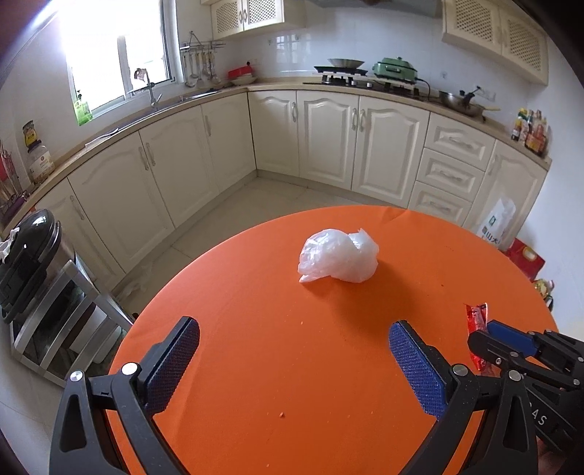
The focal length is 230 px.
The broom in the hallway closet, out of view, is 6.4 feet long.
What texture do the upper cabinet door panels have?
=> A woven or lattice-like texture
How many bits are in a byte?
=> Eight
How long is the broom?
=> 6.4 feet
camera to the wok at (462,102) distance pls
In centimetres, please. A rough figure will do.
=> 79 cm
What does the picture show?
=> A kitchen with pale cabinets along the walls and a rounded orange table holding a crumpled whitish bundle, with dark gripper parts at the bottom edge.
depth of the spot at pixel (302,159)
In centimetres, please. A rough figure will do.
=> 147 cm
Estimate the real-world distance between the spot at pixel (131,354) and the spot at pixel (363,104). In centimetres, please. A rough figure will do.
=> 135 cm
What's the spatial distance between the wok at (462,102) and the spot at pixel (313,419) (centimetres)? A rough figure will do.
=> 147 cm
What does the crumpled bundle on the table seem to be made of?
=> Thin plastic, like a bag
